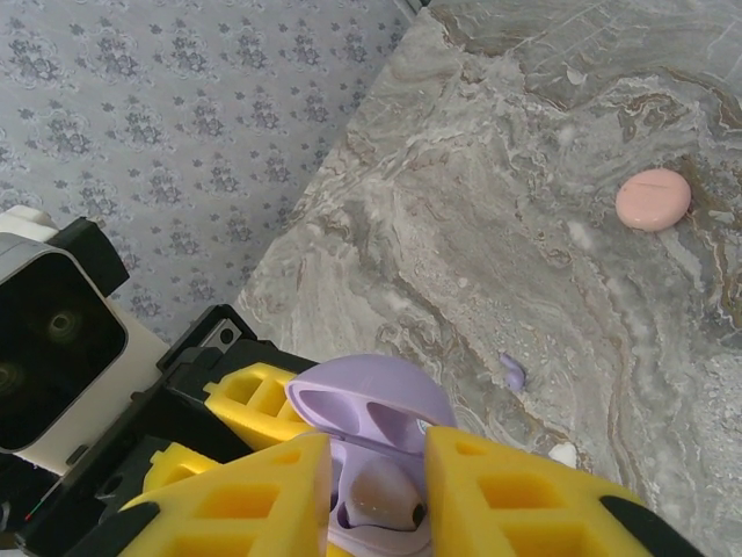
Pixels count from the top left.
Always grabbing the leftmost remaining item in view, which of the salmon-pink disc or the lilac earbud at pixel (x=382, y=498) gets picked second?

the salmon-pink disc

By the rule that equal-sized things look smaller with distance, which of two equal-sized objects at these positions would seem smallest, the salmon-pink disc or the lilac earbud at pixel (x=382, y=498)?

the salmon-pink disc

Where, right or left, would the salmon-pink disc be in a left-right mirrored copy of the picture?

left

If the gripper always grabs whichever remaining object is closest to the camera, would it grab the lilac earbud at pixel (x=382, y=498) earlier than the salmon-pink disc?

yes

If a gradient fades the image to black at its top edge, which of the salmon-pink disc or the lilac earbud at pixel (x=382, y=498) would be dimmed more?

the salmon-pink disc

